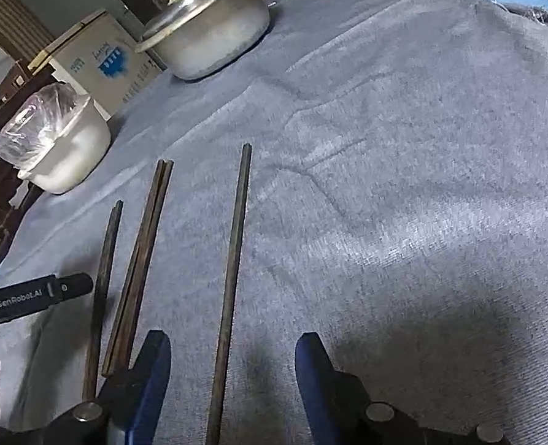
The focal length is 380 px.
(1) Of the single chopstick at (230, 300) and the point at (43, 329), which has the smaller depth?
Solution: The single chopstick at (230, 300)
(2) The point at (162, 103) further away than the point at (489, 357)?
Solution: Yep
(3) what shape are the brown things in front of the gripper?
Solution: long, thin and straight
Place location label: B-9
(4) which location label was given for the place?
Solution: B-9
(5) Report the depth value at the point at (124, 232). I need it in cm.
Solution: 34 centimetres
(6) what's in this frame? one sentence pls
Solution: Several dark brown sticks that look like chopsticks lie on a grey cloth in front of a black gripper, with a metal pot, a white bowl holding clear plastic and a cream box with a blue mark behind them.
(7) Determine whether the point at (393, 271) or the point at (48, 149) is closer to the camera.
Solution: The point at (393, 271)
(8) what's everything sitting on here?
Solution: a wrinkled grey cloth
